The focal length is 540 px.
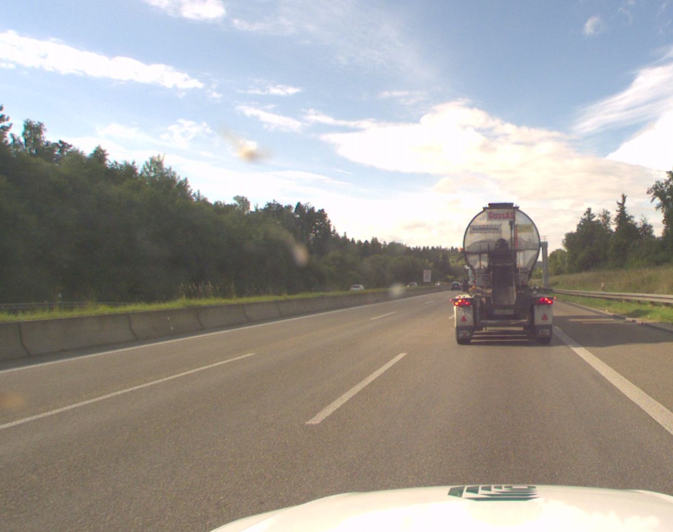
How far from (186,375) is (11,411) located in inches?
103

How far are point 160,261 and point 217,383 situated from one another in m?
53.9

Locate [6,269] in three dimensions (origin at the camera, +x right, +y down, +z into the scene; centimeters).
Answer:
(-2051, 30, 4281)

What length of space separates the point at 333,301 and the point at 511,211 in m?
23.3

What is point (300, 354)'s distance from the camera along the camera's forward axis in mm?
12356

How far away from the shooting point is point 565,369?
8505mm

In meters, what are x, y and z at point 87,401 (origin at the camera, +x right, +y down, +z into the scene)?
(-3.14, 1.82, 8.39)

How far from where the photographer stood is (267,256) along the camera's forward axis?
76.5m

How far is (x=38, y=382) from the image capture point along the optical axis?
10.4 metres

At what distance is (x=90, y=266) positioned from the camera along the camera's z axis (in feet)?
161

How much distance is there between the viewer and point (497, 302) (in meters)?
12.5

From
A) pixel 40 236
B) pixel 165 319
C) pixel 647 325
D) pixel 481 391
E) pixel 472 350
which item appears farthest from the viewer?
pixel 40 236

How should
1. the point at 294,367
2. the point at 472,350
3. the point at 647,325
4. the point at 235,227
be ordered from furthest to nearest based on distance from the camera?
the point at 235,227
the point at 647,325
the point at 472,350
the point at 294,367

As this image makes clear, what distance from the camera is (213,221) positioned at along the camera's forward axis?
2766 inches

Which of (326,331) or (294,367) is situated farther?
(326,331)

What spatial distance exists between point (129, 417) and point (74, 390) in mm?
2317

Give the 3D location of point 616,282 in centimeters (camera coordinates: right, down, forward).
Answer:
(2281, 127, 3981)

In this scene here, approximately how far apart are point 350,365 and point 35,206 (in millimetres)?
39716

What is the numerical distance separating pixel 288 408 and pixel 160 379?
3.67m

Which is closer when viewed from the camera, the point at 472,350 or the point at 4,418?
the point at 4,418

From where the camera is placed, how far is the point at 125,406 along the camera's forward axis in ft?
26.1

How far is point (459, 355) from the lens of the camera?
36.5 feet

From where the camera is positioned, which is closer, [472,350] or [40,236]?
[472,350]
